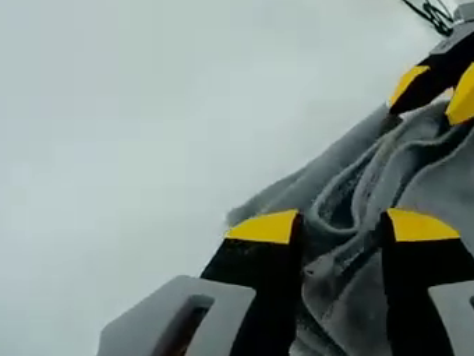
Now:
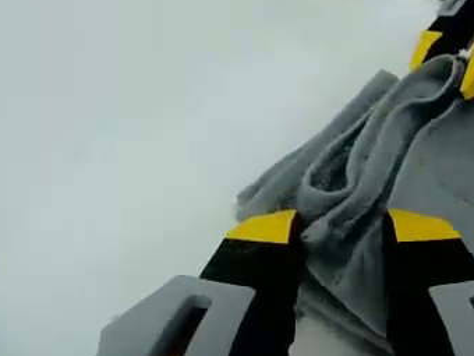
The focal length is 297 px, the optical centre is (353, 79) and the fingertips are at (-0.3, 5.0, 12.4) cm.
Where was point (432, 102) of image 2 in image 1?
[433, 146]
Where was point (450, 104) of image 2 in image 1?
[450, 152]
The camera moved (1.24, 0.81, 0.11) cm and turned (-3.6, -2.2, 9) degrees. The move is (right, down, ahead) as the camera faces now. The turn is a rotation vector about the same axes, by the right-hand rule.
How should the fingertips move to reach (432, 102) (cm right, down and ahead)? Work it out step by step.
Match in image 1: (433, 146)
Lens distortion: small
Without the rotation = (433, 146) rotated by (3.6, 2.2, -9) degrees = (452, 113)
Disparity in x = 452 - 432 = 20 px
Pixels from centre = 452 - 353 = 99 px
Depth = (focal length * move right - pixels from centre * move ahead) / disparity = (297 * 1.24 - 99 * 0.11) / 20 = (368.28 - 10.89) / 20 = 357.39 / 20 = 17.9 cm
Right of the camera ≈ 4.9 cm
Down from the camera ≈ 1.5 cm
Offset = (right, down, depth) - fingertips = (4.9, 1.5, 17.9) - (-0.3, 5.0, 12.4) = (5.2, -3.5, 5.5) cm
Between the fingers? no
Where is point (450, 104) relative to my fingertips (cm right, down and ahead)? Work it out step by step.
Match in image 1: (450, 152)
Lens distortion: small
Without the rotation = (450, 152) rotated by (3.6, 2.2, -9) degrees = (470, 117)
Disparity in x = 470 - 450 = 20 px
Pixels from centre = 470 - 353 = 117 px
Depth = (focal length * move right - pixels from centre * move ahead) / disparity = (297 * 1.24 - 117 * 0.11) / 20 = (368.28 - 12.87) / 20 = 355.41 / 20 = 17.8 cm
Right of the camera ≈ 6.1 cm
Down from the camera ≈ 1.6 cm
Offset = (right, down, depth) - fingertips = (6.1, 1.6, 17.8) - (-0.3, 5.0, 12.4) = (6.4, -3.4, 5.4) cm
Between the fingers? no
